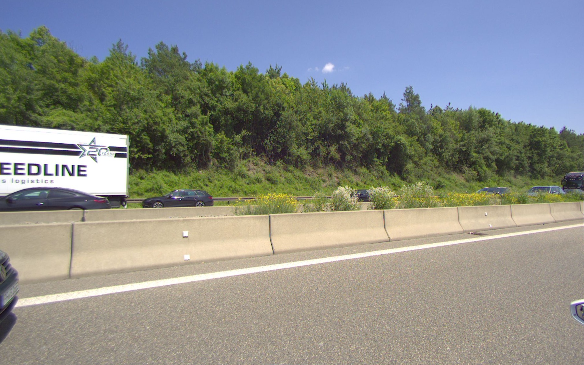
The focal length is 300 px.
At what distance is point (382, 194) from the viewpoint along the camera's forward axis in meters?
9.65

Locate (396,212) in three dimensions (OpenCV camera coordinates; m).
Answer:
(2.93, 0.78, 8.60)

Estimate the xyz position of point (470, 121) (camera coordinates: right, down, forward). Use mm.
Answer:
(37228, -12851, 63274)

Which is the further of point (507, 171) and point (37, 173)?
point (507, 171)

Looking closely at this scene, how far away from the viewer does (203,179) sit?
31.5 meters

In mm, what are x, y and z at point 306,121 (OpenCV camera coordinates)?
(1729, -8421, 41813)

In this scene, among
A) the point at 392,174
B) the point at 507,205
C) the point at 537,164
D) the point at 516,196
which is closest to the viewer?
the point at 507,205

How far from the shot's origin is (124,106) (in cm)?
2865

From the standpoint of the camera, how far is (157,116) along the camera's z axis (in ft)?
96.6

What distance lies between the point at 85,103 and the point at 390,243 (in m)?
30.3

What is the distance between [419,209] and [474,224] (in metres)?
2.76

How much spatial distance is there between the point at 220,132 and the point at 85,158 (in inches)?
787

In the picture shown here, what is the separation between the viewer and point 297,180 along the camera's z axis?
37699mm

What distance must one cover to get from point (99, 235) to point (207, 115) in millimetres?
33578

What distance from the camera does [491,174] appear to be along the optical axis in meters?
63.7

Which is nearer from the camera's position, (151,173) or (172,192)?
(151,173)

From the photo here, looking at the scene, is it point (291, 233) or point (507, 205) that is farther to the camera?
point (507, 205)

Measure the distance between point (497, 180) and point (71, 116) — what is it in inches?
2869

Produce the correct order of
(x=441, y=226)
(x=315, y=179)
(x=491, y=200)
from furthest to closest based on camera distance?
1. (x=315, y=179)
2. (x=491, y=200)
3. (x=441, y=226)

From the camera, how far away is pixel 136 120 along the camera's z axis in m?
29.1

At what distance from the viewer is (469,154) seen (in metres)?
61.3

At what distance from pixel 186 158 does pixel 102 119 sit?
8777 mm

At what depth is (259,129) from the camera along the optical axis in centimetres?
4108
